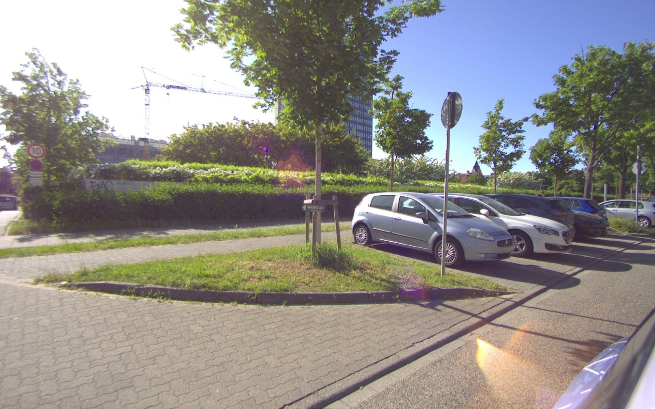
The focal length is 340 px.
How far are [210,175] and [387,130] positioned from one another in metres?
9.05

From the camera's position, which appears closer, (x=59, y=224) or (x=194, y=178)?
(x=59, y=224)

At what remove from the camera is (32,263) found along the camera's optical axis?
19.0 ft

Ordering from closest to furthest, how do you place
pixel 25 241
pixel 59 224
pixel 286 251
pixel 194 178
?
pixel 286 251, pixel 25 241, pixel 59 224, pixel 194 178

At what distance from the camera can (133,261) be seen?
5.90 metres

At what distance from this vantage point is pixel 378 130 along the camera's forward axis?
14650 millimetres

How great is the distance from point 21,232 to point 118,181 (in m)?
6.00

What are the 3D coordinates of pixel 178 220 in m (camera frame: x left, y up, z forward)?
(5.04, -0.67, 11.84)

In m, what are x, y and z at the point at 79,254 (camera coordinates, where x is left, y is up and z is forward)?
(4.70, -0.99, 6.55)

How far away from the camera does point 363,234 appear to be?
900 cm

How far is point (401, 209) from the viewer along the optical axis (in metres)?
8.33

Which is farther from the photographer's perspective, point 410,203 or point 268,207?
point 268,207

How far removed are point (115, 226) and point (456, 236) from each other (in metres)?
9.73

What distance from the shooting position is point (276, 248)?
24.3 feet

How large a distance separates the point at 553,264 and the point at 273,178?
14.5 meters

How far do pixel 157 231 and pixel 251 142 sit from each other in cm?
1951

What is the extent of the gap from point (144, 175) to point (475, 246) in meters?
14.8

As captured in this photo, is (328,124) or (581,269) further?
(581,269)

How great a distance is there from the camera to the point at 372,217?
8.77 metres

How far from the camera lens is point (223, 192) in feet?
43.0

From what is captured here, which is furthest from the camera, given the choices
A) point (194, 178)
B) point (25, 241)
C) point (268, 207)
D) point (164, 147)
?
point (164, 147)

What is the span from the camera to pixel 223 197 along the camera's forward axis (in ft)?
42.9

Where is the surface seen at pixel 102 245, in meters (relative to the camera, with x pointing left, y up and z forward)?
(4.78, -0.93, 7.33)
